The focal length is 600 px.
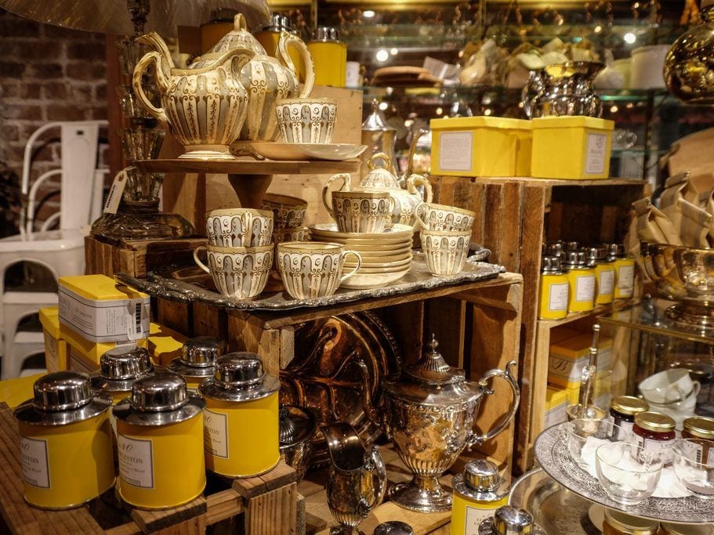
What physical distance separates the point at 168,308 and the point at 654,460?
979mm

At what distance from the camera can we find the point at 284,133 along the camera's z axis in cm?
95

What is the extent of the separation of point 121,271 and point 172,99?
16.8 inches

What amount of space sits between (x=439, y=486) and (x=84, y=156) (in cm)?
233

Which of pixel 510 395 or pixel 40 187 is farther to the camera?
pixel 40 187

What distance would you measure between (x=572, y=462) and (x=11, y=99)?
2883mm

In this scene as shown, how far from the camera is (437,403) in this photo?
1.15 m

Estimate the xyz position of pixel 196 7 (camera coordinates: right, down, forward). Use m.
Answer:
(-0.34, -0.54, 1.25)

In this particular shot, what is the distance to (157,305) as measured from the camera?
4.24ft

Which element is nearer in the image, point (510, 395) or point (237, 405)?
point (237, 405)

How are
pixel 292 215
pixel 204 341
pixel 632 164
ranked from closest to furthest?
pixel 204 341, pixel 292 215, pixel 632 164

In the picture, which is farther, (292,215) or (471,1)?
(471,1)

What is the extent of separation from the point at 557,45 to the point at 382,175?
5.33 feet

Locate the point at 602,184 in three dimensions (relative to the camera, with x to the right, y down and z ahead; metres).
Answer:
(0.58, -0.20, 1.43)

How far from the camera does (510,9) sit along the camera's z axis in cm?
266

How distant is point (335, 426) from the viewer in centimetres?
113

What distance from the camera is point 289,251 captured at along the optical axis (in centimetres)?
89

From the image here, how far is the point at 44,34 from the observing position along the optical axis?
9.16 feet

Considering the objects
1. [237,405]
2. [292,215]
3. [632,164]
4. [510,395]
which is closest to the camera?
[237,405]

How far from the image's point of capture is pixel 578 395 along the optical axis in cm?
156

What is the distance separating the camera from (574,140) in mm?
1392

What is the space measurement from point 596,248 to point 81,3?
1279 mm

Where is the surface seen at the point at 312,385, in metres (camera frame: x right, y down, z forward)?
(-0.10, 0.27, 1.37)
